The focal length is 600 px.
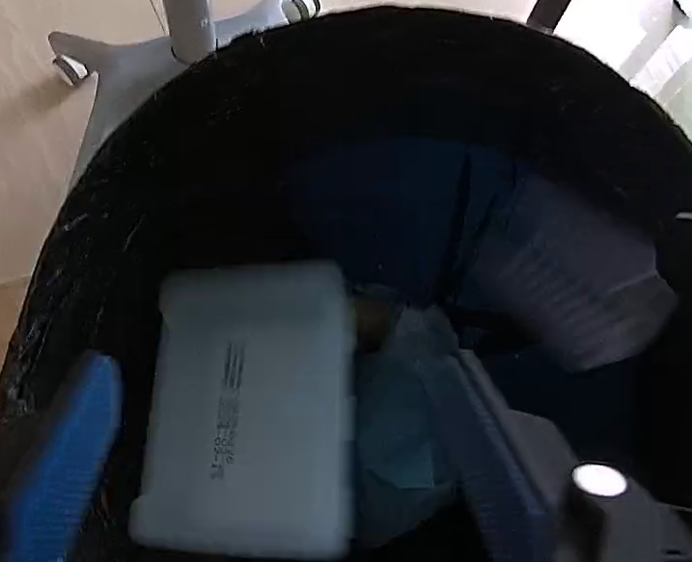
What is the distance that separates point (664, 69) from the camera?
1020 mm

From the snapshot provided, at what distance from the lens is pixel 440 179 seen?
204 millimetres

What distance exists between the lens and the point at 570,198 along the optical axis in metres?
0.196

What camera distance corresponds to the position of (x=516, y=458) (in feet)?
0.297

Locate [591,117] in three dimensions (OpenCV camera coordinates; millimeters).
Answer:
(82, -51, 178)

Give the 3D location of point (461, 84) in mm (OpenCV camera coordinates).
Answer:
(38, -61, 179)

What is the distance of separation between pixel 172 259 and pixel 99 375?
0.097 m

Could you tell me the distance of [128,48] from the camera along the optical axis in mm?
675

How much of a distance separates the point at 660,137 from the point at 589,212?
0.037m

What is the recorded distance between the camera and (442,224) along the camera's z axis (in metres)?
0.215

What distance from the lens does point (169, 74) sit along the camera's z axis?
26.56 inches

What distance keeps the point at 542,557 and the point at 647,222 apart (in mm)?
146

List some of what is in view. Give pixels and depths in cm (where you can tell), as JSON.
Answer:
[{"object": "white plastic tray", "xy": [245, 411]}, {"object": "curled purple perforated sheet", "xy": [569, 287], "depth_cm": 20.2}, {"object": "black-lined trash bin", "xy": [376, 35], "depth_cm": 16.8}]

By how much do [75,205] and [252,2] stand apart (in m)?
0.869

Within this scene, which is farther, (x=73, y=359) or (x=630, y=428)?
(x=630, y=428)

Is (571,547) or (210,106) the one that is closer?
(571,547)

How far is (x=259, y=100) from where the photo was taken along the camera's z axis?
0.591ft

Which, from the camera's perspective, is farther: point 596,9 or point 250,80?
point 596,9
